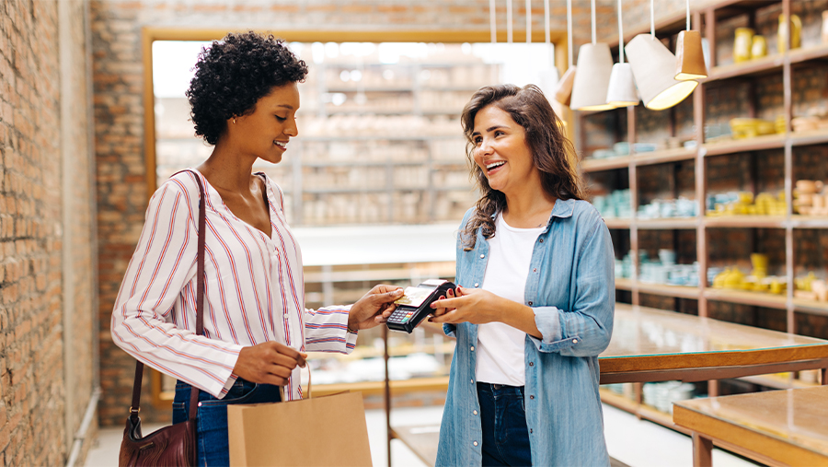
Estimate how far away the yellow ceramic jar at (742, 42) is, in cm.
434.8
